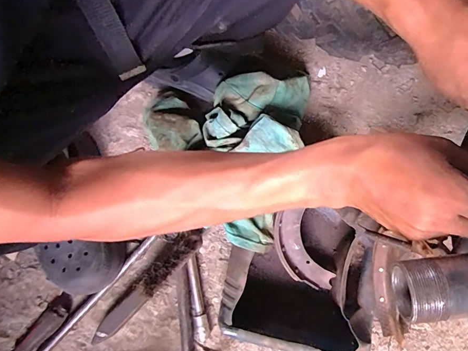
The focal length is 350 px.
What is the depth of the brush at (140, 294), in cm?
56.2
